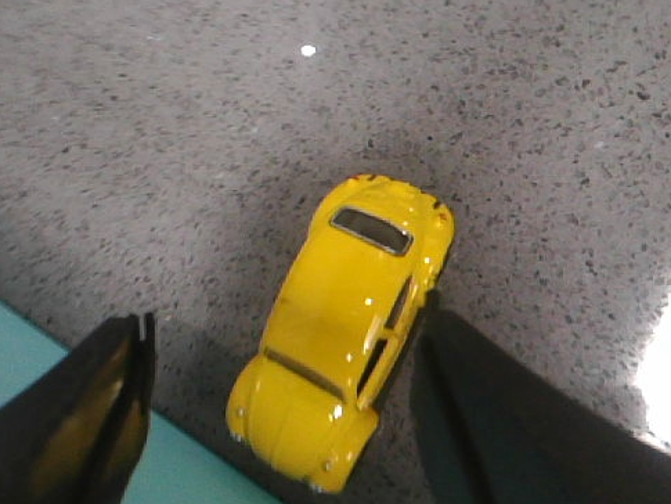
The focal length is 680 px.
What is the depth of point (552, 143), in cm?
23.0
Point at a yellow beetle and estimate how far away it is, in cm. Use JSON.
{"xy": [368, 265], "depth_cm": 20.7}
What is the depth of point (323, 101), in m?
0.26
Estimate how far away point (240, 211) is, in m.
0.27
